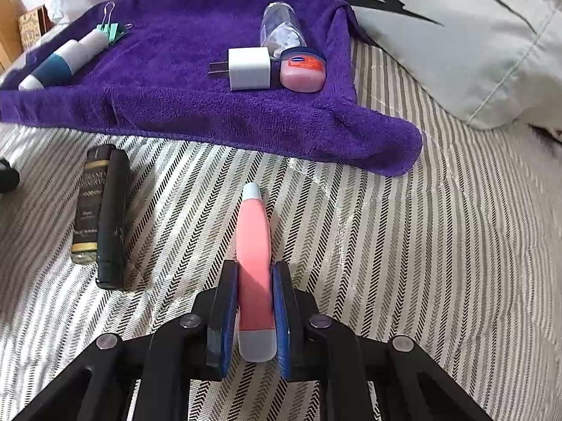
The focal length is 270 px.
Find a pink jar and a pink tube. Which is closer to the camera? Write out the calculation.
Pink jar: at (302, 71), depth ≈ 16.9 cm
Pink tube: at (255, 253), depth ≈ 11.9 cm
Compare the depths: 11.9 < 16.9
Closer: pink tube
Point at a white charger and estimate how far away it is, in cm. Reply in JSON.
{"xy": [250, 69], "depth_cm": 16.6}
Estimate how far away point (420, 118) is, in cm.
18.2
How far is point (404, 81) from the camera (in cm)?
20.5
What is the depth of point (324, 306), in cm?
11.7
